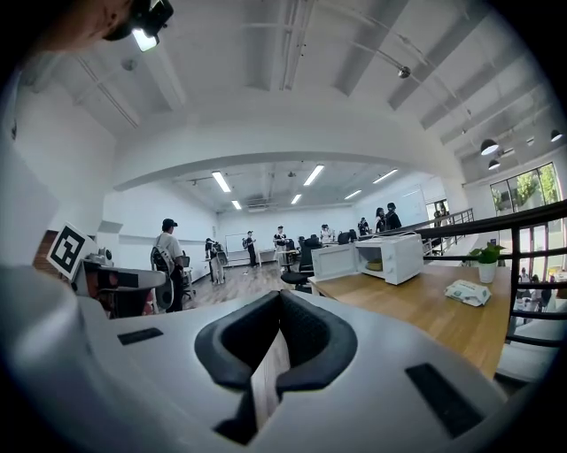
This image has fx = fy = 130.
**Question:** Find the depth of pixel (390, 140).
**Answer:** Around 1.88 m.

**Question:** distance from pixel (390, 140) to the microwave at (394, 257)?
**Answer:** Straight line: 2.62 m.

**Question:** What is the distance between the camera and the microwave at (394, 257)?
**Answer:** Roughly 0.61 m from the viewpoint.

**Question:** Are the camera and pixel (283, 216) separated by more than 9 m? Write 1 for yes and 0 for no.
**Answer:** 0

**Question:** Pixel (341, 147) — depth?
**Answer:** I'd estimate 1.66 m.

**Question:** I need the actual distance from pixel (248, 292) to pixel (156, 226), not the on-screen one.
**Answer:** It comes to 2.73 m.

